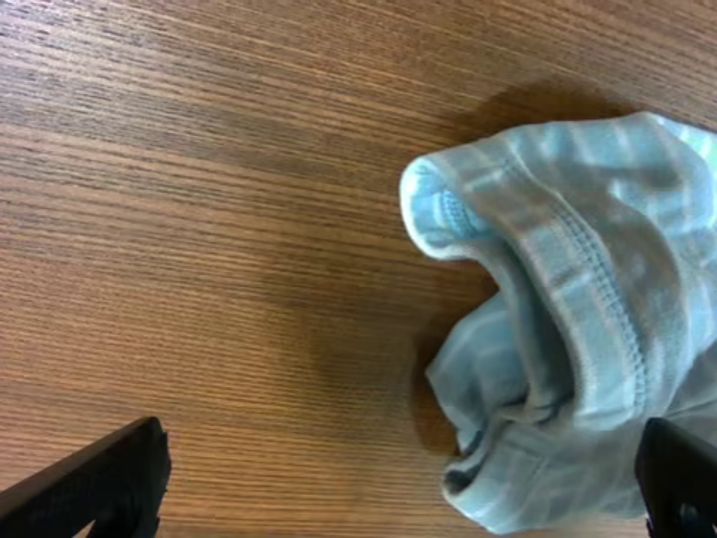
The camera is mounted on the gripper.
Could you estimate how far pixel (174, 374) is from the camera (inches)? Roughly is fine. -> 7 inches
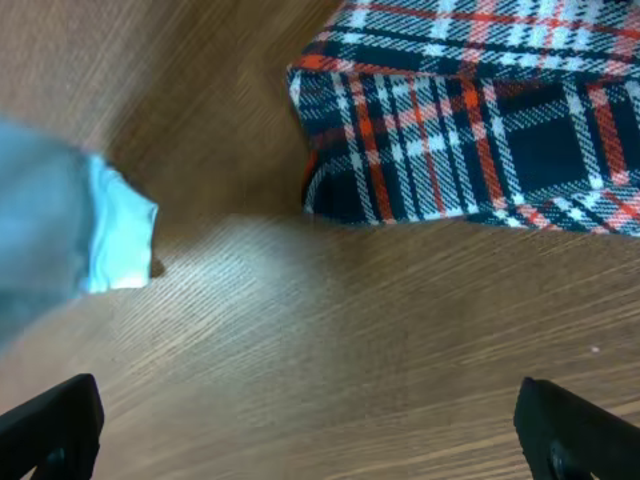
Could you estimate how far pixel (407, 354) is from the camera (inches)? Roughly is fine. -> 9 inches
